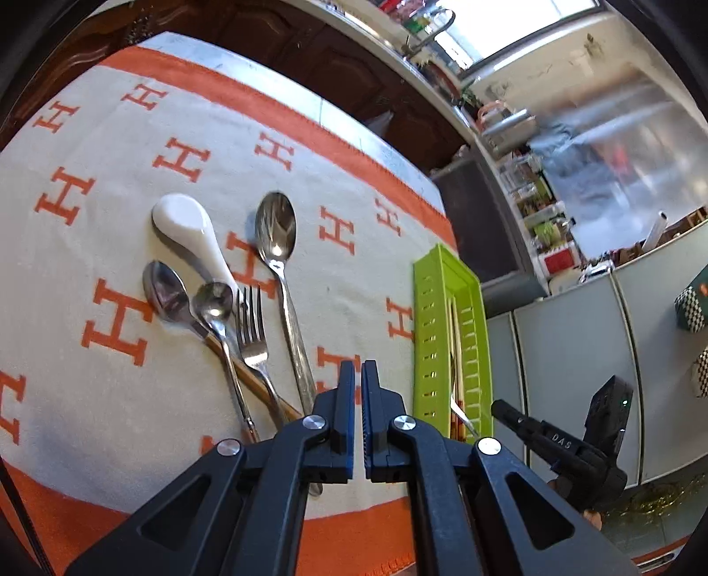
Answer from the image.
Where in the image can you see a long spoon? column 277, row 231
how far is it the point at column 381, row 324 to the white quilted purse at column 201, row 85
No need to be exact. I'd need a view that shows the white quilted purse, and this one doesn't.
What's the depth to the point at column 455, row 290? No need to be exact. I'd estimate 41cm.
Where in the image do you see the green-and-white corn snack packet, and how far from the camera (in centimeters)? I can't answer that: there isn't a green-and-white corn snack packet in the photo.
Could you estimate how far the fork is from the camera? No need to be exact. I'd say 18cm.
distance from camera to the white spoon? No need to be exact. Somewhere near 15cm.
